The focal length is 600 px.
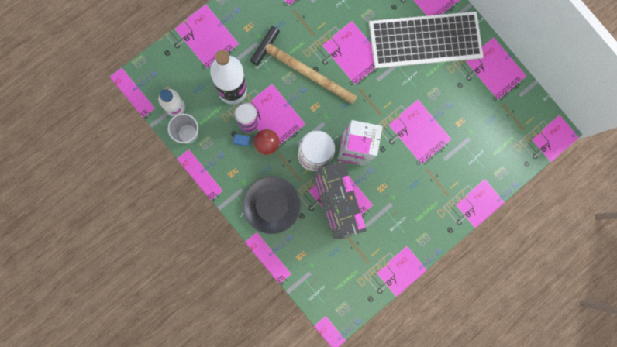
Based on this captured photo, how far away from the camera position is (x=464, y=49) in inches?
63.77

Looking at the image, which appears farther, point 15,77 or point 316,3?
point 15,77

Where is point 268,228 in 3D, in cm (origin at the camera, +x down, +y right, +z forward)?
(14.3, -10.3, 154.3)

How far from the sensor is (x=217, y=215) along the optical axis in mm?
2491

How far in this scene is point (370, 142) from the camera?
4.549ft

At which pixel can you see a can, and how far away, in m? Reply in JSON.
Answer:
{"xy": [246, 117], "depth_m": 1.451}

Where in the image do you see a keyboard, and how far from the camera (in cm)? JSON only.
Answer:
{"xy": [425, 39], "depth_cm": 161.7}

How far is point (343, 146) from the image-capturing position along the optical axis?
147.2cm

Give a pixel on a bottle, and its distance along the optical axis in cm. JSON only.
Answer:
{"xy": [171, 102], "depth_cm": 146.4}

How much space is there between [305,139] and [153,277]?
4.246 ft

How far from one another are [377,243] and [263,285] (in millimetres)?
1013

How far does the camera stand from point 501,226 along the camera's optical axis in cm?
254.9

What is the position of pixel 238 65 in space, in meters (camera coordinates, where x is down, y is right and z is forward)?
(-0.251, -0.163, 1.391)

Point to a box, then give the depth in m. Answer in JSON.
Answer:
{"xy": [339, 200], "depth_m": 1.363}

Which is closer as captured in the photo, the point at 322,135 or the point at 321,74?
the point at 322,135

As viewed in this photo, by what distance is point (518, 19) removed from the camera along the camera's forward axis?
1518 mm

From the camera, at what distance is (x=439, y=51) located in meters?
1.619

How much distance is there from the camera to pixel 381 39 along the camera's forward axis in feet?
5.294

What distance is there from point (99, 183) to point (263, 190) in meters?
1.182

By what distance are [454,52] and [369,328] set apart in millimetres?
1305
